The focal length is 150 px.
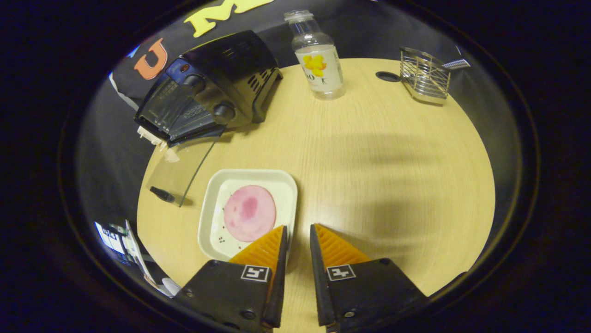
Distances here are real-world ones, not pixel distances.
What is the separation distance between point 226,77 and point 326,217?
24.2 cm

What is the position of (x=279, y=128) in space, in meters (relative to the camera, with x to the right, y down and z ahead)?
(-0.028, -0.076, 0.229)

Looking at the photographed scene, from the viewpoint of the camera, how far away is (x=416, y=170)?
0.132 metres

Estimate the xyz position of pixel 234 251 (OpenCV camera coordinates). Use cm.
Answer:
(-8.1, 12.0, 15.5)

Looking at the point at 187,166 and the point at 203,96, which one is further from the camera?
the point at 187,166

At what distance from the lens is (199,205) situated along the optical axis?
0.218 m

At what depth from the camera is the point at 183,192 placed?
0.251 m

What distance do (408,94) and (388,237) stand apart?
267mm

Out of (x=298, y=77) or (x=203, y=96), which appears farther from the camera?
(x=298, y=77)

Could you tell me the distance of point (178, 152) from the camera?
34.1 cm

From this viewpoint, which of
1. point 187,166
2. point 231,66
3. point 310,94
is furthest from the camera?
point 187,166

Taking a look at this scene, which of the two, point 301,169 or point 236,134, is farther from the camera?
point 236,134

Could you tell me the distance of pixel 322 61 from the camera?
0.154 metres

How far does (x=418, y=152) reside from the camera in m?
0.139

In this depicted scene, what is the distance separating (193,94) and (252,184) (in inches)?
6.84

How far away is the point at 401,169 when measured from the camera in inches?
5.53

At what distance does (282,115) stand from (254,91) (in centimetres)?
7.2

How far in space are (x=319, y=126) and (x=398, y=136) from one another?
11.4cm

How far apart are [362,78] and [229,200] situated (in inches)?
13.95

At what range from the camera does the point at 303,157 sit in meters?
0.191

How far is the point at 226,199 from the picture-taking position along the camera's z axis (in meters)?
0.197

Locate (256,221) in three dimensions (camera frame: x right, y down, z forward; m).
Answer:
(-0.048, 0.070, 0.164)

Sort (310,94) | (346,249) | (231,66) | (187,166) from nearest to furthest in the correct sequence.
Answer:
(346,249), (231,66), (310,94), (187,166)
